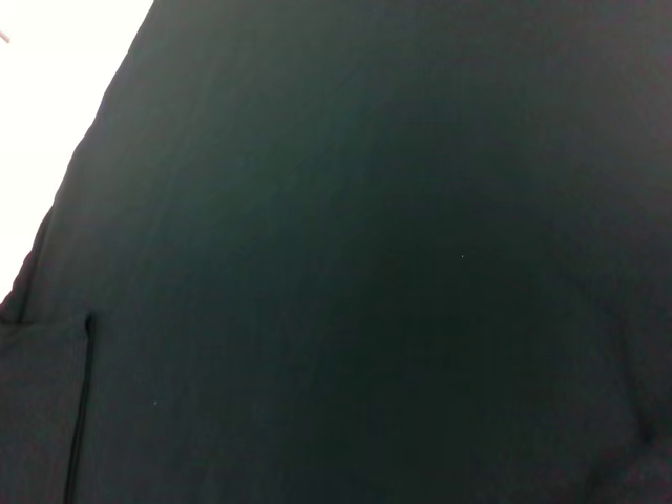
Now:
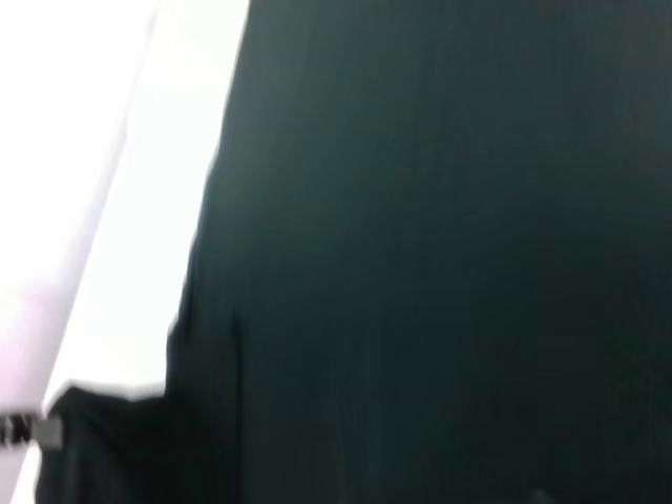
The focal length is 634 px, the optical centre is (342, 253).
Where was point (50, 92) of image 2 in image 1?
out of view
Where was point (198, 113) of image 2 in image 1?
[55, 143]
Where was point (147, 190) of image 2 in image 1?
out of view
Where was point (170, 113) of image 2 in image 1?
[14, 127]
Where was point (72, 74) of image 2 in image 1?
out of view
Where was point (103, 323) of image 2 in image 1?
out of view
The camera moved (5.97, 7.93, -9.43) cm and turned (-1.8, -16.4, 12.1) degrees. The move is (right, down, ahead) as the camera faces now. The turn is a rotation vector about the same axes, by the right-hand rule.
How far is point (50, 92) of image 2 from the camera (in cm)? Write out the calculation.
In image 1: out of view, so can't triangulate
Estimated depth ≈ 85.7 cm
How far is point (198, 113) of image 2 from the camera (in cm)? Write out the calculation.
In image 1: (55, 143)
Lens distortion: small
Without the rotation = (55, 143) rotated by (1.8, 16.4, -12.1) degrees = (235, 172)
Disparity in y = 172 − 113 = 59 px
Pixels from centre = 172 − 253 = -81 px
Depth = (focal length × move down − pixels from centre × move ahead) ÷ disparity = (634 × 7.93 − (-81) × (-9.43)) ÷ 59 = (5027.62 − 763.83) ÷ 59 = 4263.79 ÷ 59 = 72.3 cm
